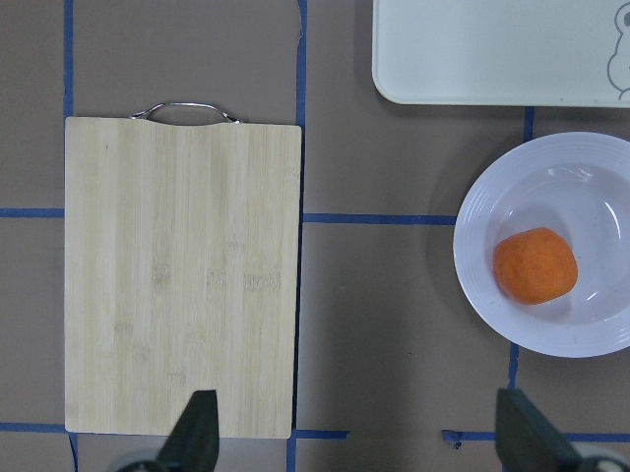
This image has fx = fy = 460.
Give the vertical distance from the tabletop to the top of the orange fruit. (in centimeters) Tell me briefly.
It reaches 4 centimetres.
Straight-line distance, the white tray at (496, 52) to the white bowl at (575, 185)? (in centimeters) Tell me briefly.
It's about 16 centimetres.
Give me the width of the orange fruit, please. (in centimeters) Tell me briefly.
8 centimetres or so.
